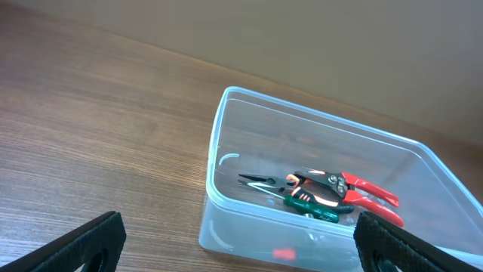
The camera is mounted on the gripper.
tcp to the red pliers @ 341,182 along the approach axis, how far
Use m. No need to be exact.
Around 0.22 m

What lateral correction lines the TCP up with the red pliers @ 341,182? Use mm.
146 mm to the right

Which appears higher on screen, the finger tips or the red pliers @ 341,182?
The red pliers @ 341,182

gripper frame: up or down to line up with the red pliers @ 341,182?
Down

